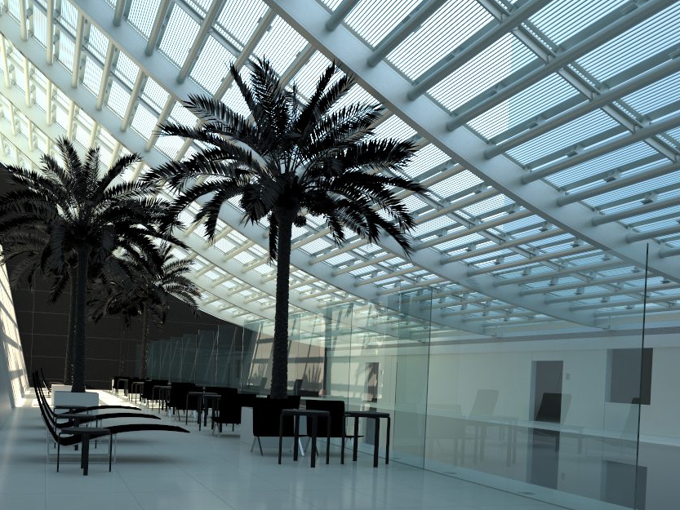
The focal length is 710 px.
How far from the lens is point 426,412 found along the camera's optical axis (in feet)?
33.2

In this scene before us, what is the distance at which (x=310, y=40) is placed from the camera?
13573 mm

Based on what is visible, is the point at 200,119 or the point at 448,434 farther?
the point at 200,119

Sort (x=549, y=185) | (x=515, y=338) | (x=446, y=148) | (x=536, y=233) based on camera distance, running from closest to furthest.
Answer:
(x=515, y=338) → (x=446, y=148) → (x=549, y=185) → (x=536, y=233)

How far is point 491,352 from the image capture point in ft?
29.0

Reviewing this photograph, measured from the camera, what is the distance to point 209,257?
3068cm

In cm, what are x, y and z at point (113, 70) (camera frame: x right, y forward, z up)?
(-658, 2161, 525)

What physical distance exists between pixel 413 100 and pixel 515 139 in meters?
2.02

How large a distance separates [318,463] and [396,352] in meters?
2.25

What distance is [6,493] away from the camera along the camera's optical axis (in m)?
6.47

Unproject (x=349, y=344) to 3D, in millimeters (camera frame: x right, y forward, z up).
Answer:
(181, 12874, -1622)

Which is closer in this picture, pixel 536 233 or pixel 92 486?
pixel 92 486

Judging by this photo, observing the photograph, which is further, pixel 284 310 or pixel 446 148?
pixel 446 148

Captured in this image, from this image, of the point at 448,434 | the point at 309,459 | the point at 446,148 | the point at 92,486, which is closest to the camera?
the point at 92,486

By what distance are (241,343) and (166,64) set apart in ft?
24.3

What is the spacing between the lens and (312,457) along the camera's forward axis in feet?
31.4

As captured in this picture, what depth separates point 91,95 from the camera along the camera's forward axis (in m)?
23.8

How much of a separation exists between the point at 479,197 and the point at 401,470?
798 cm

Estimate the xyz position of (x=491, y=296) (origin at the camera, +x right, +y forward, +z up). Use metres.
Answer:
(1.89, 9.04, -0.53)

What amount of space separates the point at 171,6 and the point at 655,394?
16847 millimetres

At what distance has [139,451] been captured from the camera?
10427mm

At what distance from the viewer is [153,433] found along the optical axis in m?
13.6

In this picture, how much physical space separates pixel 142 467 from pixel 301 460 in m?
2.53
